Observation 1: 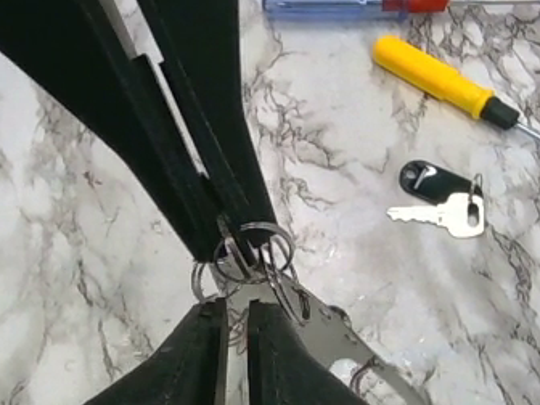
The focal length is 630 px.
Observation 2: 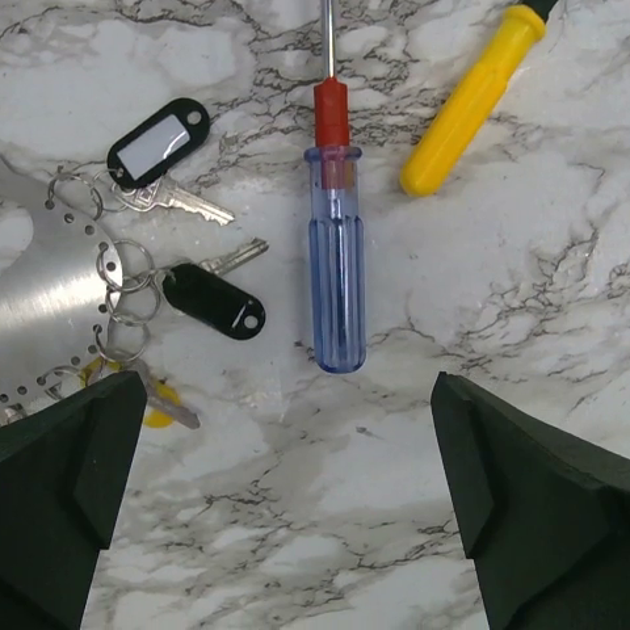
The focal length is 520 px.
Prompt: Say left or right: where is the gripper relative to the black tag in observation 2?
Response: right

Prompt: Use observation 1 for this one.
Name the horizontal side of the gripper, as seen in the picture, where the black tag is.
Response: right

